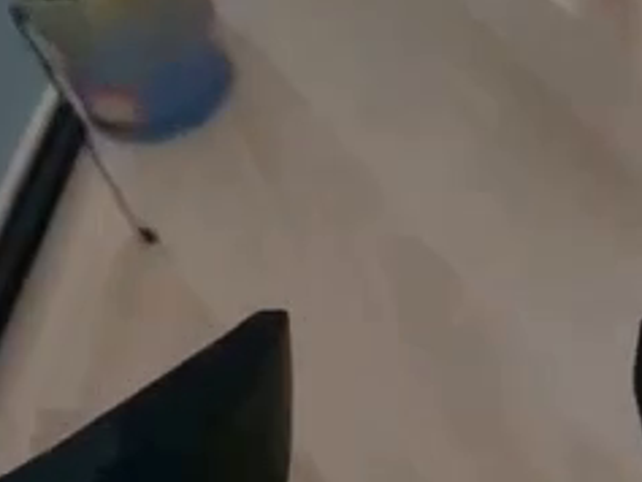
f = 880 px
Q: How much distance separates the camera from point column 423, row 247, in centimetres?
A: 31
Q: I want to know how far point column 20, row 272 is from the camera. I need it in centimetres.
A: 51
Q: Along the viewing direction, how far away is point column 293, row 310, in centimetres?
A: 31
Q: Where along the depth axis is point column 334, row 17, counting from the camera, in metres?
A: 0.38
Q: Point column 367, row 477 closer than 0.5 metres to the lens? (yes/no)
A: yes
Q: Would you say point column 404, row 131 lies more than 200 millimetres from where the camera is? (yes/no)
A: yes
